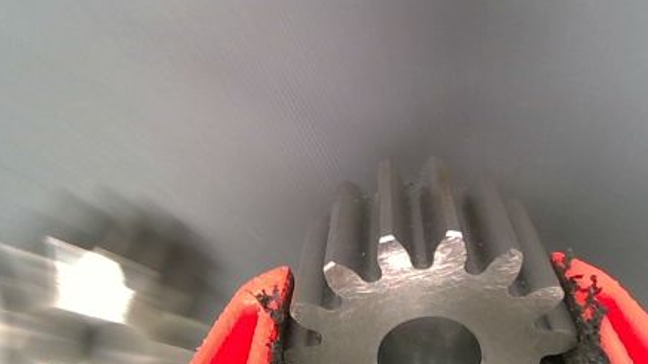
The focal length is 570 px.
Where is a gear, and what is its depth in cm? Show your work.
Pixel: (427, 332)
Opposite edges: (295, 296), (573, 327)
Apparent size = sqrt((573 - 295)^2 + (327 - 296)^2) = 280 px
Physical size ≈ 3.9 cm
Distance = focal length * physical size / apparent size = 570 * 3.9 / 280 = 7.9 cm
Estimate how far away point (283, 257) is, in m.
0.16
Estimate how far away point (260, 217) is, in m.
0.16
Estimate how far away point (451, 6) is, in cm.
14.6
